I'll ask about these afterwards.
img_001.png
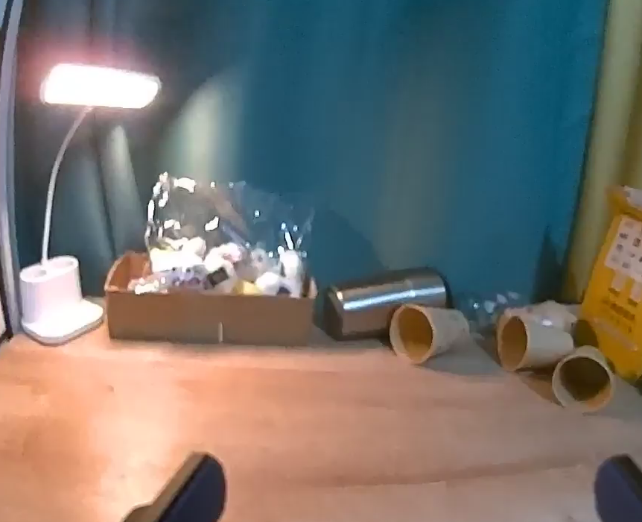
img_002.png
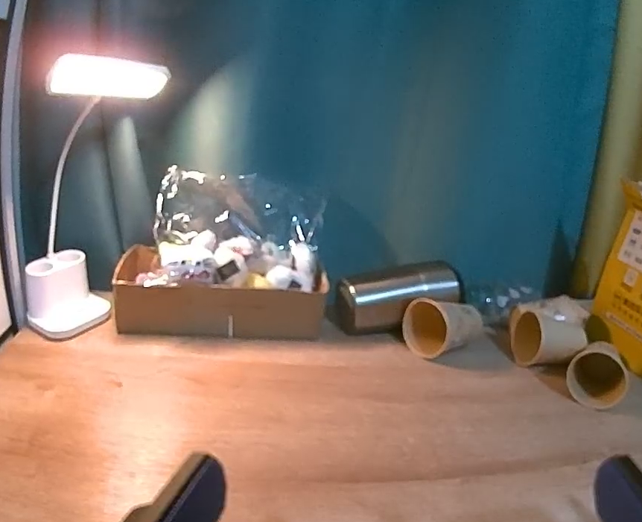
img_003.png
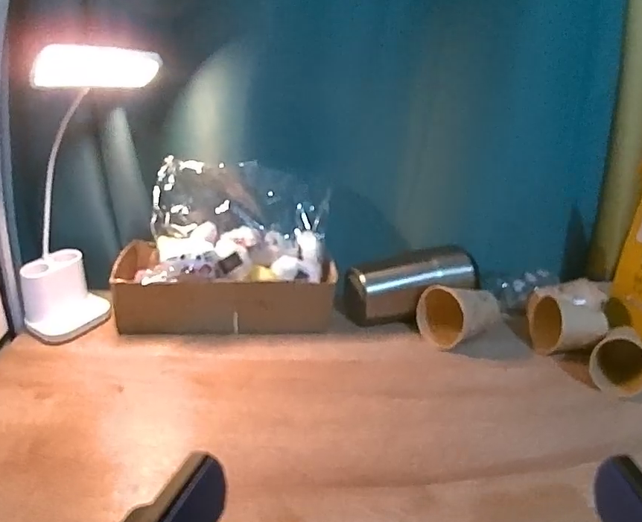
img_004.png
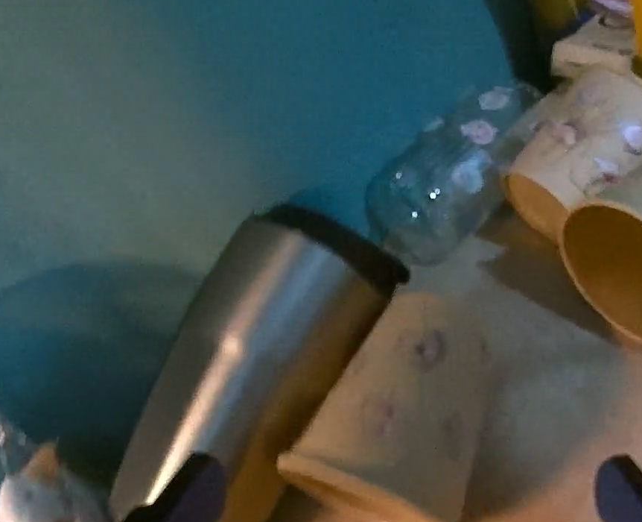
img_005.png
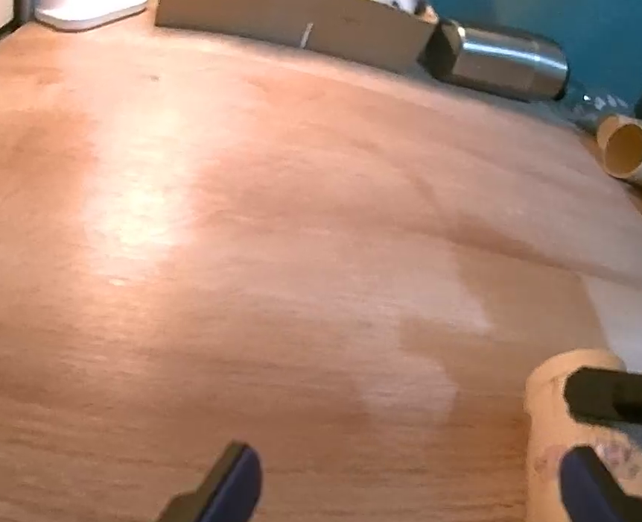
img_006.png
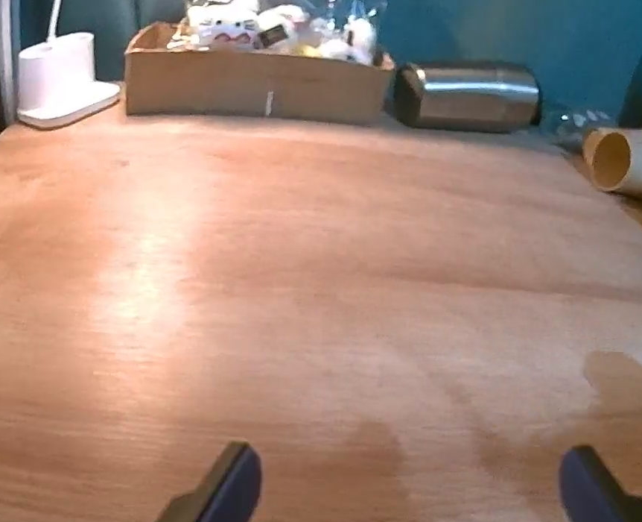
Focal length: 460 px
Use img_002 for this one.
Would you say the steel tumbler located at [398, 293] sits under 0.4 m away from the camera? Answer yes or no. no
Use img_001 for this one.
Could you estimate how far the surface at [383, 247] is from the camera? about 0.659 m
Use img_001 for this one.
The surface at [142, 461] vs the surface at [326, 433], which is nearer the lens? the surface at [142, 461]
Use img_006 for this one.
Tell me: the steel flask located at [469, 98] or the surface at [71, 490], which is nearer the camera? the surface at [71, 490]
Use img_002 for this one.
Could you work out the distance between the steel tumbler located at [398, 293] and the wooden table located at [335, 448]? about 0.248 m
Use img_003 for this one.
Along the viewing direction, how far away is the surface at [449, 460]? about 0.330 m
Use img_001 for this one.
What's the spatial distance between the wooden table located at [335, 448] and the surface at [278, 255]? about 0.285 m
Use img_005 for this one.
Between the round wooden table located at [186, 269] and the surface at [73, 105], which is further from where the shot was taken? the surface at [73, 105]
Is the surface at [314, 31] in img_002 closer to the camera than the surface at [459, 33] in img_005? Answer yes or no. no
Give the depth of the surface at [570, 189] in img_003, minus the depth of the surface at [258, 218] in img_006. 0.326 m
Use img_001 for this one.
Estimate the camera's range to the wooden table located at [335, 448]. about 0.376 m
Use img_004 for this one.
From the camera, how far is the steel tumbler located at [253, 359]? about 0.171 m
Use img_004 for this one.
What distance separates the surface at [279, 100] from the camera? about 0.213 m
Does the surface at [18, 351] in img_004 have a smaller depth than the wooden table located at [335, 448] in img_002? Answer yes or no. yes
